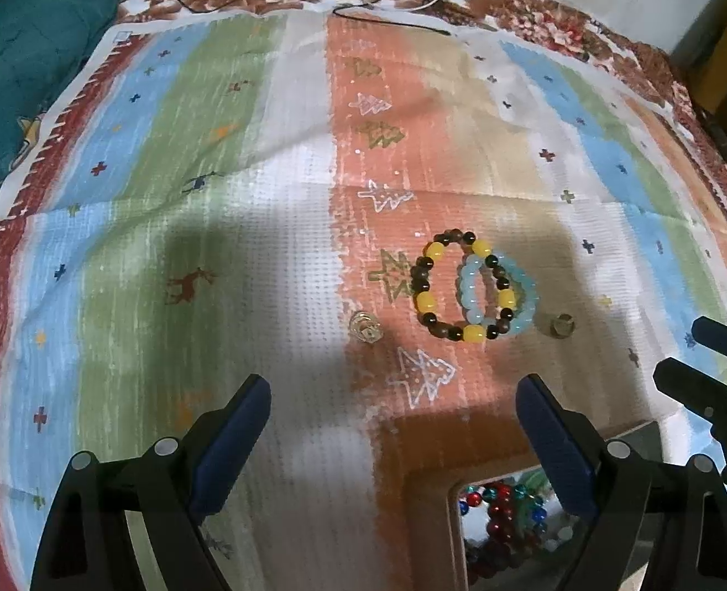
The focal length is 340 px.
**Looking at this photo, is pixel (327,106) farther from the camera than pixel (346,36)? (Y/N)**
N

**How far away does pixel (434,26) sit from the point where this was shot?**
about 43.7 centimeters

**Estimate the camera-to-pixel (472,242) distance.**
about 23.5 centimeters

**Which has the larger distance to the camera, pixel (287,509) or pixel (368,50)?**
pixel (368,50)

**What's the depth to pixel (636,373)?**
about 21.3 centimeters

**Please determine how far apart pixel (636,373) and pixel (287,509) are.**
about 28.1 centimeters

